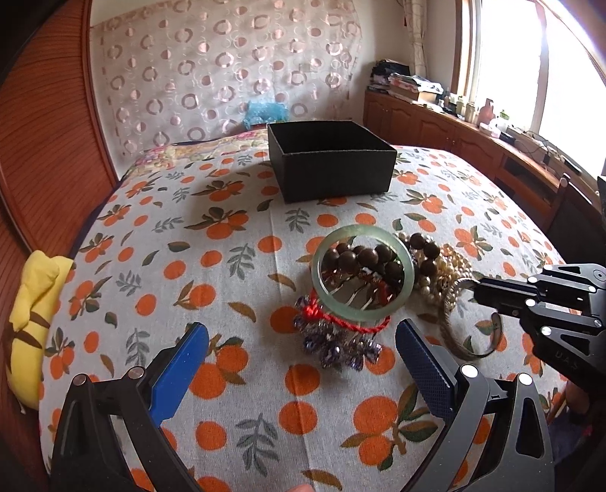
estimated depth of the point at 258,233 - 21.0 centimeters.
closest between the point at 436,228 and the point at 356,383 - The point at 356,383.
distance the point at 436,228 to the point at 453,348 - 13.7 centimeters.
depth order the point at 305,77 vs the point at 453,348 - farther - The point at 305,77.
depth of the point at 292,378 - 12.4 centimeters.
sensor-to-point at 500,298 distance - 11.9 centimeters.
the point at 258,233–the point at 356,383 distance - 15.0 centimeters.
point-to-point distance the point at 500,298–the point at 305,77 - 217.3 centimeters.
